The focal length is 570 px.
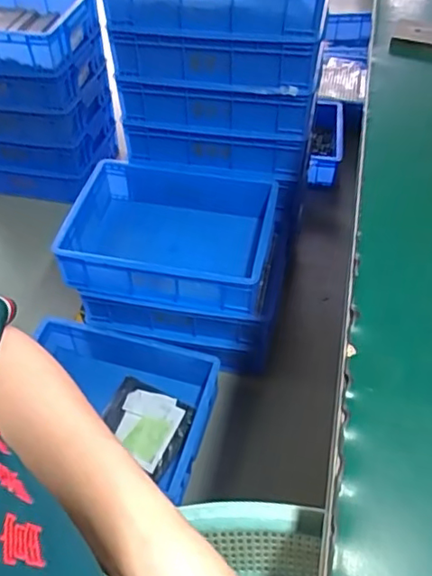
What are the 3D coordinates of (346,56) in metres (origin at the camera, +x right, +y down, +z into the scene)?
(0.432, -0.773, 1.891)

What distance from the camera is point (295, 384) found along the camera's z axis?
1.194 m

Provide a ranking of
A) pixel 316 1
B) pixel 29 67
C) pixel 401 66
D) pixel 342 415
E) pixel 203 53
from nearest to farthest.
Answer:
1. pixel 342 415
2. pixel 401 66
3. pixel 316 1
4. pixel 203 53
5. pixel 29 67

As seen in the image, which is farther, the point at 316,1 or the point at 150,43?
the point at 150,43

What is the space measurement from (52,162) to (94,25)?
14.94 inches

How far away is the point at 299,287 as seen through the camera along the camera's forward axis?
1.460m

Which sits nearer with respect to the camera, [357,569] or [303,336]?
[357,569]

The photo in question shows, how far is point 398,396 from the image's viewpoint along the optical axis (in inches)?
15.62

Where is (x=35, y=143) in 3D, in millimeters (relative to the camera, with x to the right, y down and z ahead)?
(-481, -387, 1491)

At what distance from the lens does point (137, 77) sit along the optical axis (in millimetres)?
1109

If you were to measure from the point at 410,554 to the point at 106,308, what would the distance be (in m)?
0.922

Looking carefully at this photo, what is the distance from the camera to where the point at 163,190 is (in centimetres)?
128.9

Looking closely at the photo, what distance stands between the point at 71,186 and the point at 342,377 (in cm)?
131.7

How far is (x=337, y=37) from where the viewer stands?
221.0cm

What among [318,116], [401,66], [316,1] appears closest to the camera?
[401,66]

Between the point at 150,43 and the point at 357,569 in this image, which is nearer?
the point at 357,569

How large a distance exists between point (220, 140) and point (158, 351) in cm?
46.1

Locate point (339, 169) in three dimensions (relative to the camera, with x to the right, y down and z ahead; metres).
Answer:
(0.349, -0.341, 1.630)

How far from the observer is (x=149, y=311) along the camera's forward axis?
116.2 centimetres

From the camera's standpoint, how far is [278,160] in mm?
1185

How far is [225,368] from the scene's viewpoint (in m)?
1.250

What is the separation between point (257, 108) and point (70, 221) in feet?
1.414

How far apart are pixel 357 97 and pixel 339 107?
12.5 cm
